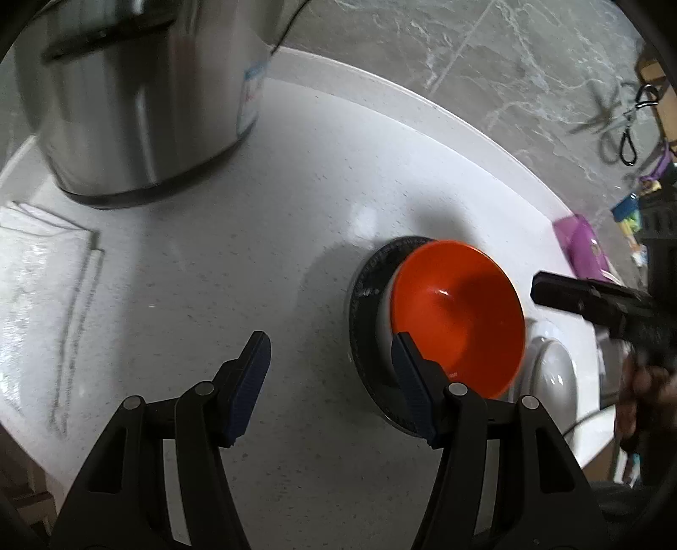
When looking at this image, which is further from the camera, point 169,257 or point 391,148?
point 391,148

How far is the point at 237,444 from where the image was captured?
134 mm

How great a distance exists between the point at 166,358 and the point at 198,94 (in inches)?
6.93

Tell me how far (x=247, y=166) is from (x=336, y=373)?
0.205m

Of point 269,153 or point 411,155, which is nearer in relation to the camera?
point 269,153

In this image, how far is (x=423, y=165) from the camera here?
337 millimetres

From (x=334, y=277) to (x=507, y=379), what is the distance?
0.512 ft

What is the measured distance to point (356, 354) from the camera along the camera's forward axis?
0.136 meters

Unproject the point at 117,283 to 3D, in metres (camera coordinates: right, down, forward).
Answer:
(-0.162, 0.010, 0.149)

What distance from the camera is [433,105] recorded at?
0.341 meters

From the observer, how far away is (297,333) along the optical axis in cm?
18.2

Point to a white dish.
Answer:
[549, 372]

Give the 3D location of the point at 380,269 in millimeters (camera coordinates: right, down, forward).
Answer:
(32, -1, 165)

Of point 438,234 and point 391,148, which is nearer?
point 438,234

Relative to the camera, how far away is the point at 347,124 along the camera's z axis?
324 millimetres

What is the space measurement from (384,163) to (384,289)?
21.2 centimetres

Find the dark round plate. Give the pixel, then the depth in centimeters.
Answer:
[367, 296], 15.3 centimeters

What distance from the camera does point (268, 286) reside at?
19.0cm

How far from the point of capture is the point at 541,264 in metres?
0.353
